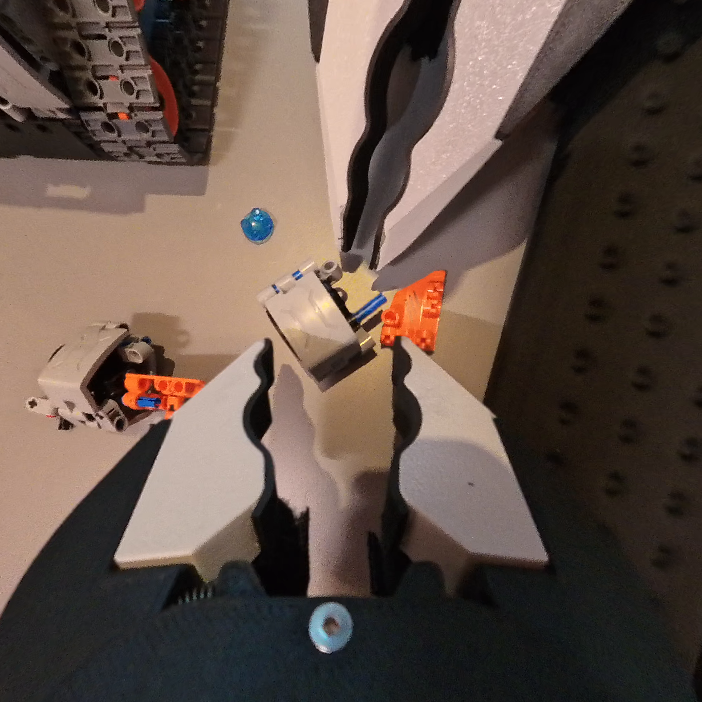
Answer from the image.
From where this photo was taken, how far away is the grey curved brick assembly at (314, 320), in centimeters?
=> 14.4 centimeters
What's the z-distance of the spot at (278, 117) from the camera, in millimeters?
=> 194 millimeters
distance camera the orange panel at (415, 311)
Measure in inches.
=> 6.8 inches
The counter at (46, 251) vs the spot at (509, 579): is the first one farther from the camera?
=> yes
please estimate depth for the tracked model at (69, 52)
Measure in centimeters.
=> 14.3 centimeters
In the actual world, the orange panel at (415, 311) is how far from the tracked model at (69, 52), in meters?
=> 0.172 meters
